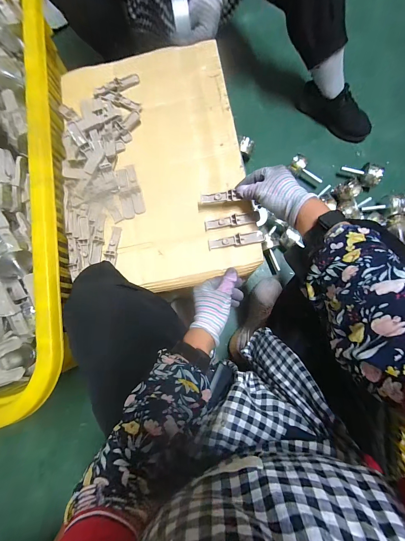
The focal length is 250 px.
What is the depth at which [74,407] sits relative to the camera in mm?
735

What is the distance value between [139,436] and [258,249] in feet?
1.084

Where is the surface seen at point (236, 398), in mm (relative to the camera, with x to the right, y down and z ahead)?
(47, 175, 337)

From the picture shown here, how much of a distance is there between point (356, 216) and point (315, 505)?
67.2 cm

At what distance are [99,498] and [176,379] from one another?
0.138m

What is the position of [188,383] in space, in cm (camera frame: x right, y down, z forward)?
(-1.9, 15.5, 33.9)

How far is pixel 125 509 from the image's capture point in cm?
22.6

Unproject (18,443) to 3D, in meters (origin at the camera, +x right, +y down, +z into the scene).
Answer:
(-0.503, 0.474, 0.678)

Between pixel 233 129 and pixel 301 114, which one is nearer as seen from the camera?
pixel 233 129

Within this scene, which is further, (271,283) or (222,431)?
(271,283)

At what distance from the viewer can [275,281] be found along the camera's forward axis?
686mm

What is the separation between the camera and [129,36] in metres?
0.686

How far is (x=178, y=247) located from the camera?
0.463m

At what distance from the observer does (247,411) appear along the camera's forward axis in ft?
1.063

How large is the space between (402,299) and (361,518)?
18.6 centimetres

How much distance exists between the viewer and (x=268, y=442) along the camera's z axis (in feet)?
1.015

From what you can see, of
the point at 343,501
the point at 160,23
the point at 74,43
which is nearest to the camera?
the point at 343,501

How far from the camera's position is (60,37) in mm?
605

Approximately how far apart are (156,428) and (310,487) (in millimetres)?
176

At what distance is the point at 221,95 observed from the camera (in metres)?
0.502

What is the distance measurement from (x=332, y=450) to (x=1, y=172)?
63.5 cm

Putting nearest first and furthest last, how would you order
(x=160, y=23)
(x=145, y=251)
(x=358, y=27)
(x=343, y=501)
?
1. (x=343, y=501)
2. (x=145, y=251)
3. (x=160, y=23)
4. (x=358, y=27)

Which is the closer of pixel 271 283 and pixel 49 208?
pixel 49 208
